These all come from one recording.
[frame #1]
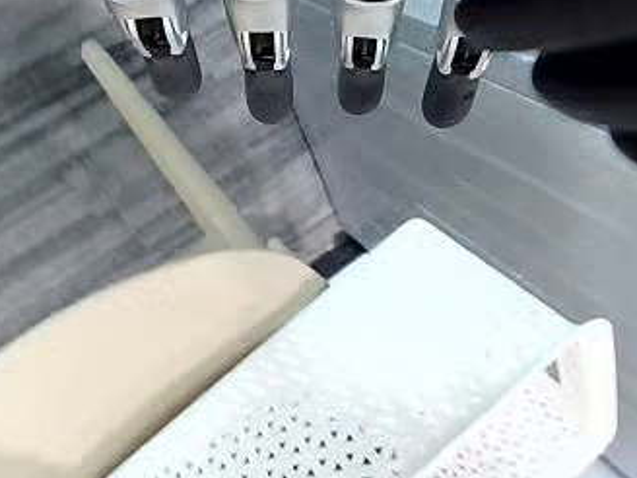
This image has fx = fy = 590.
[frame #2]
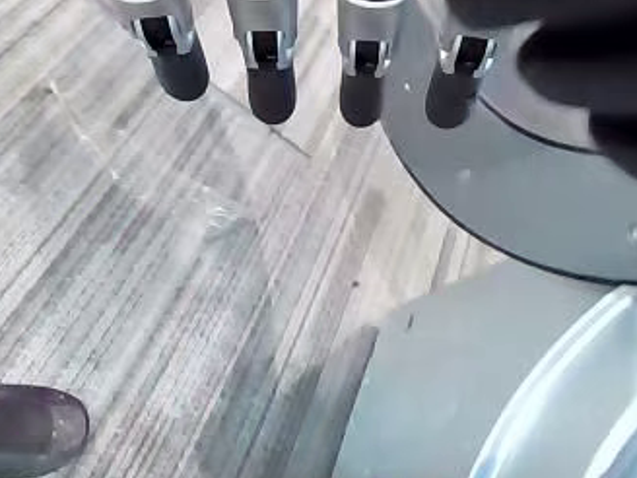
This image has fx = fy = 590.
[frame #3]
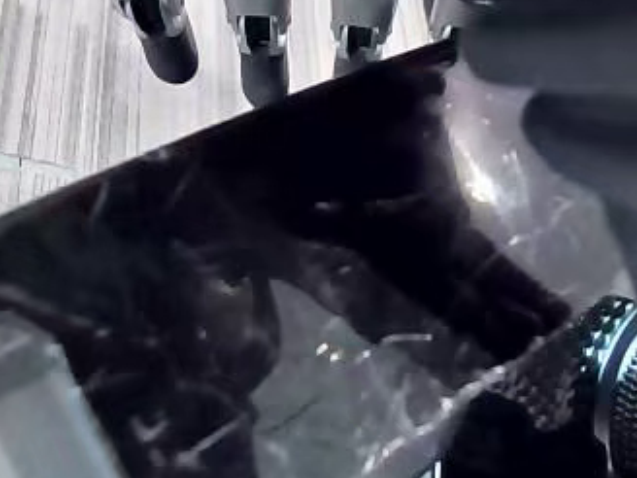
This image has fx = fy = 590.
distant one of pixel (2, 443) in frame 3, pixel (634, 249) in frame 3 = pixel (2, 443) in frame 3
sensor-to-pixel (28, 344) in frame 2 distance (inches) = 20
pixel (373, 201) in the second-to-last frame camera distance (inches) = 28
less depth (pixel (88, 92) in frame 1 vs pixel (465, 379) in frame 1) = pixel (465, 379) in frame 1
